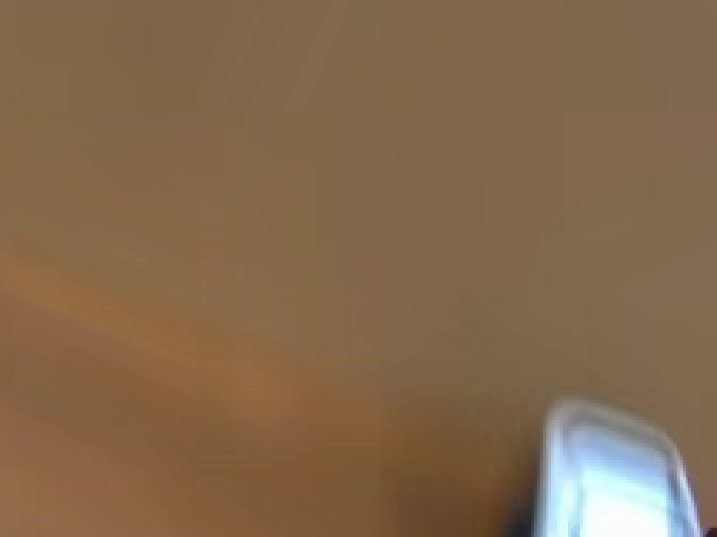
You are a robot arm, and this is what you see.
Say how far the point at column 72, row 532 is from the point at column 572, row 169. Measure in m. 0.317
Distance of the point at column 287, row 38 from the lens, in m? 0.461
The point at column 472, row 112 — depth, in m? 0.479
how far away is the point at column 155, row 112 from the point at column 355, row 438
Measure in m. 0.234
The point at column 72, row 532 — depth, in m? 0.462
distance from camera to the point at column 572, row 169, in m? 0.497
